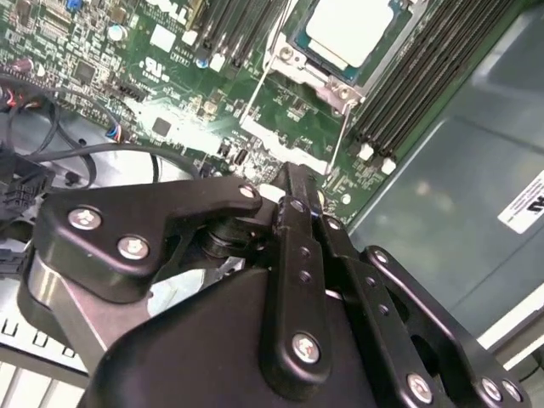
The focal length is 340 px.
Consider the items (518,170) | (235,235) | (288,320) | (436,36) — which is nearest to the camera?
(288,320)

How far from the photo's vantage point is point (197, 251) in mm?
109

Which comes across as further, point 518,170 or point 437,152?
point 437,152

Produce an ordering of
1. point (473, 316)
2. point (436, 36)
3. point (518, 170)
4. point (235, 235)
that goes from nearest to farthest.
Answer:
point (235, 235), point (473, 316), point (518, 170), point (436, 36)

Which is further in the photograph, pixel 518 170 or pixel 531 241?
pixel 518 170

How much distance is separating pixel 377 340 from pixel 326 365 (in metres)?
0.018

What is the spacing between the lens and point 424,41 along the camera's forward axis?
0.217 m

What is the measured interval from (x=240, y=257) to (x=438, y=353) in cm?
6.6

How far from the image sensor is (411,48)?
22.2cm

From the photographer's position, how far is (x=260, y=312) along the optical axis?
0.244 feet

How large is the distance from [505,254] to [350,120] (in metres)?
0.134

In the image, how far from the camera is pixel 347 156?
0.255m

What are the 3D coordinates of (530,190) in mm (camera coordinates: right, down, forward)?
(119, -5, 153)

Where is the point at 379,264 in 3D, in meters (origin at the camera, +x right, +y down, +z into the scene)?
(0.037, 0.021, 0.114)

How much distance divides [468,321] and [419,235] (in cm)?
7.1

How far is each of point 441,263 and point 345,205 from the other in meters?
0.105

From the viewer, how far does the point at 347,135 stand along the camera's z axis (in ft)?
0.814

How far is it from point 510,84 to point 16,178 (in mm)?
289

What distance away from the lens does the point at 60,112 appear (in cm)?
24.8

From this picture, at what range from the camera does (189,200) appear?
0.095 m

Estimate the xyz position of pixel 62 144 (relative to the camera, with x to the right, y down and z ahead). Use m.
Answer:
(-0.154, -0.043, 0.247)

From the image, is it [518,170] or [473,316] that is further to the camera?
[518,170]

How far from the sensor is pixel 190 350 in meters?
0.059
